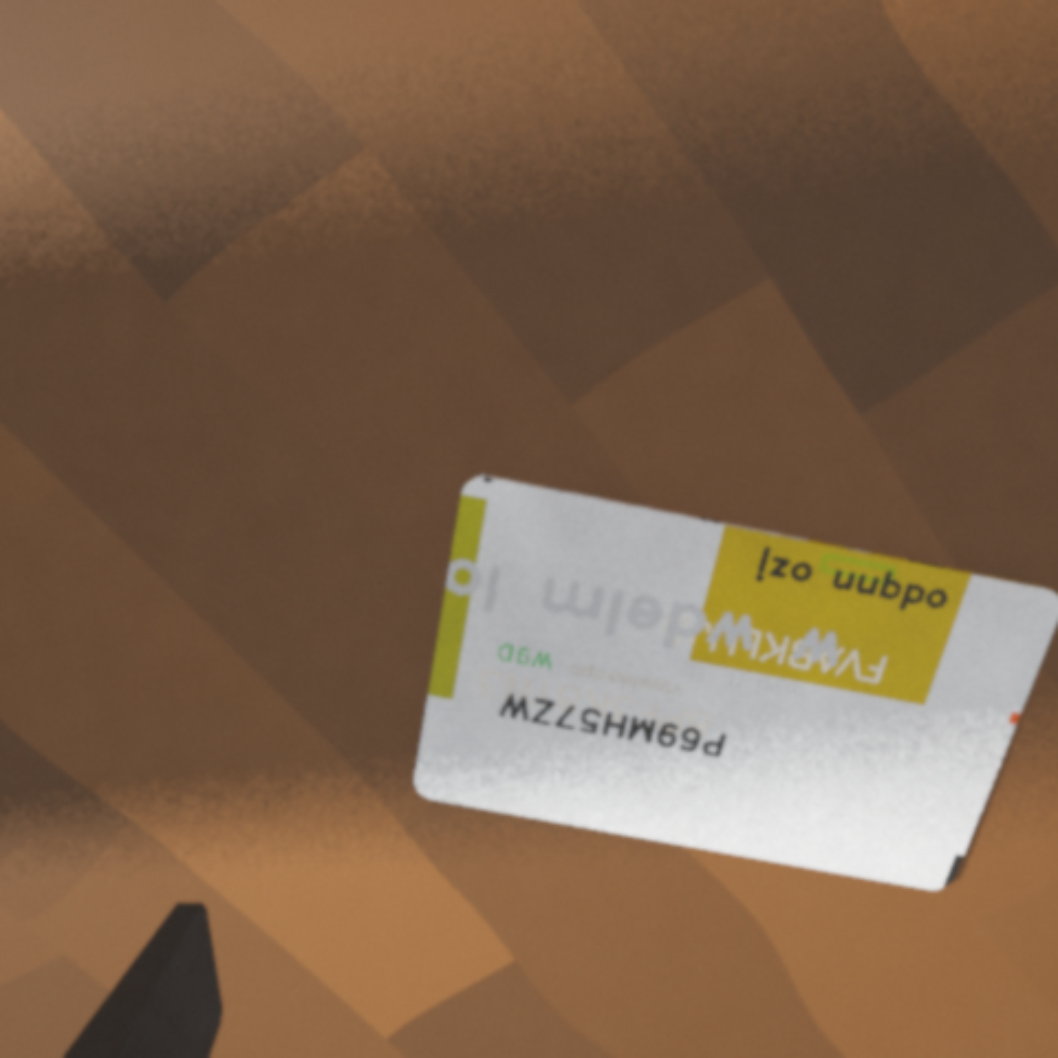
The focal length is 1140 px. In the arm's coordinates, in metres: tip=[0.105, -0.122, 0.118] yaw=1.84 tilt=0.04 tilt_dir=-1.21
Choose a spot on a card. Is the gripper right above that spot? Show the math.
Card: at (721, 684)
Where the gripper would land: (675, 733)
Error right in the image ~ 0.006 m
Error up in the image ~ 0.008 m
Image right, in the arm's axes = (cos(yaw), sin(yaw)) = (cos(1.84), sin(1.84)) = (-0.266, 0.964)
Image up, in the arm's axes = (-sin(yaw), cos(yaw)) = (-0.964, -0.266)
Move = error right * image right + error up * image up = 0.006 * (-0.266, 0.964) + 0.008 * (-0.964, -0.266) = (-0.009, 0.004) m
New position = tip + move = (0.105, -0.122) + (-0.009, 0.004) = (0.096, -0.118) m
Distance to move = sqrt((-0.009)**2 + 0.004**2) = 0.010 m
Lined up (within 0.02 m)? 0.010 < 0.02, so yes
